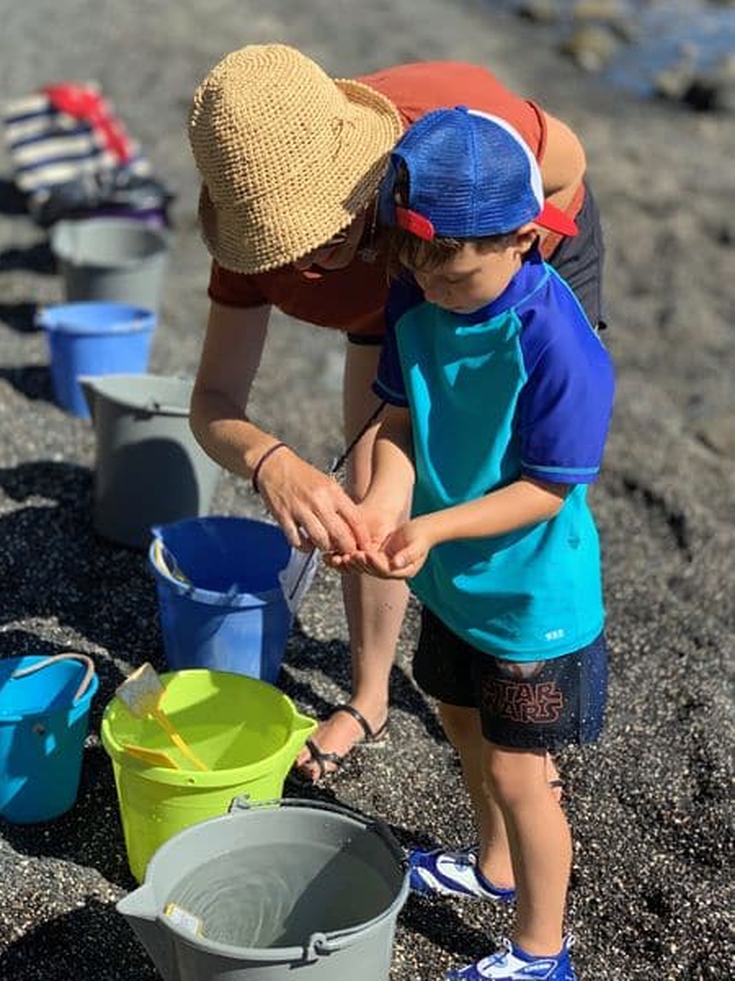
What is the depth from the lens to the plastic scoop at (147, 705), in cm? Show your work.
Opposite edges: (128, 675), (207, 768)
Actual size across the line of sight ~ 24.4 cm
Size in the image = sqrt((207 - 128)**2 + (768 - 675)**2) = 122 px
Focal length ~ 1370 px
Depth = focal length * actual size / size in the image = 1370 * 24.4 / 122 = 274.0 cm
